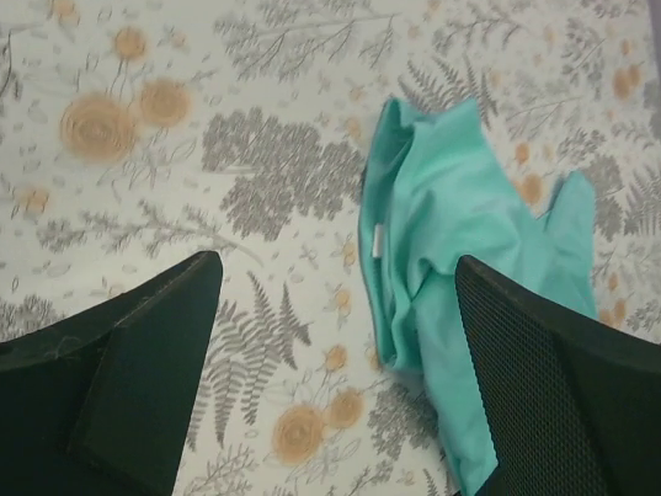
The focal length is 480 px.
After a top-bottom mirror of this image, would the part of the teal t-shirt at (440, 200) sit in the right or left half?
right
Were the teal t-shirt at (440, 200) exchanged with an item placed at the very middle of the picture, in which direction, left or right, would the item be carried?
right
